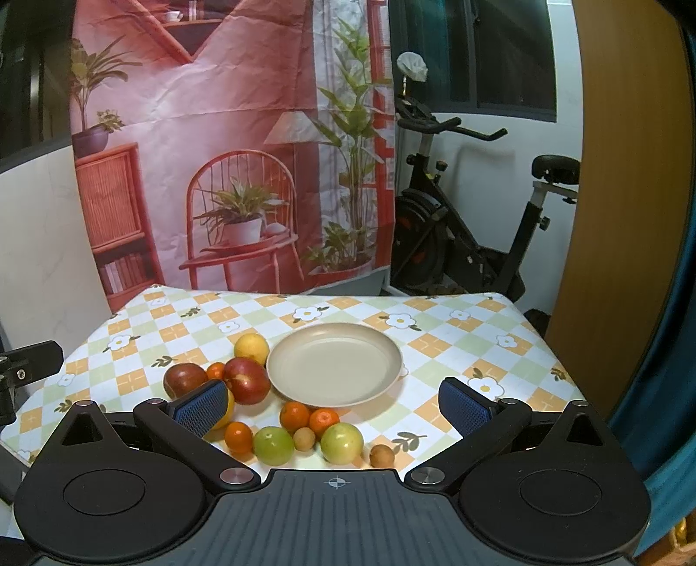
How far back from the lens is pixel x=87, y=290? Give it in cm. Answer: That's 104.9 centimetres.
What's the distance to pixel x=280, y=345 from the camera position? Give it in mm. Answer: Around 504 millimetres.
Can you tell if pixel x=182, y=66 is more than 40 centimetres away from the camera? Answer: yes
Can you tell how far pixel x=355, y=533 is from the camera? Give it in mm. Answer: It's 44 millimetres away.
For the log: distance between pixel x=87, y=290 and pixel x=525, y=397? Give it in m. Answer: That's roughly 1.447 metres.
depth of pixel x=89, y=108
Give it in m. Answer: 0.615 metres or so.
